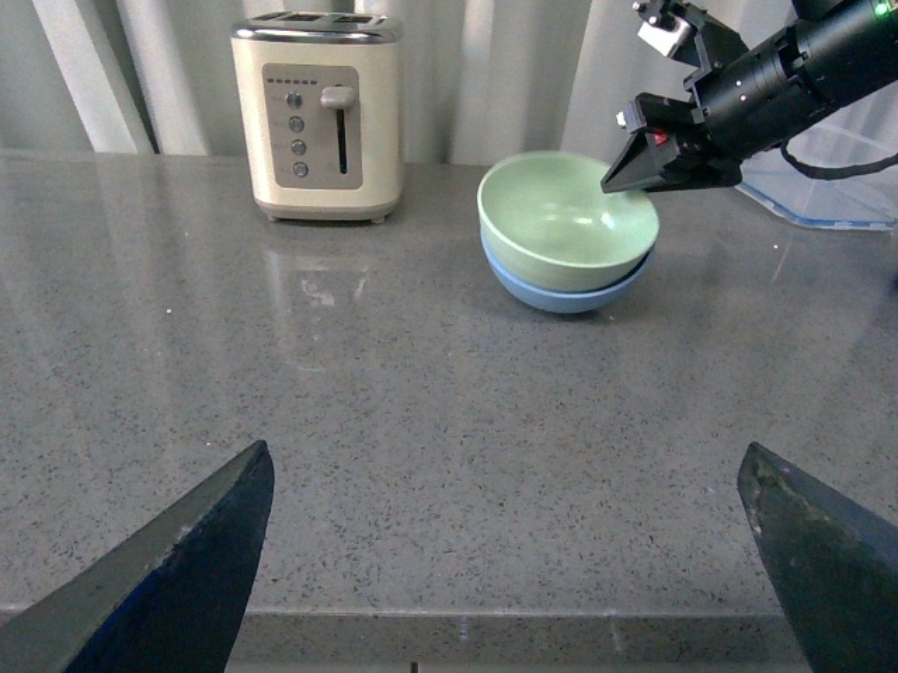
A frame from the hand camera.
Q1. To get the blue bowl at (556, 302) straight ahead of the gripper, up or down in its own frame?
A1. down

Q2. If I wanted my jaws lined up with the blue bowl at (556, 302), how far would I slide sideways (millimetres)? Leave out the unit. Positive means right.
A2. 74

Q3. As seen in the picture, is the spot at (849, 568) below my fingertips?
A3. yes

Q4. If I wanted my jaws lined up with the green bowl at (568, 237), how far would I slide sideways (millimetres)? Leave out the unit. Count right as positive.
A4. 95

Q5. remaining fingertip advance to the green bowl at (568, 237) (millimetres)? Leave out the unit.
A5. 384

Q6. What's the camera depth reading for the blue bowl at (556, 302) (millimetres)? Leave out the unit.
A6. 428

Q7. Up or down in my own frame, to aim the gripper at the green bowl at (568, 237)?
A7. down

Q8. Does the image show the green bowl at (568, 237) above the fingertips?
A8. yes

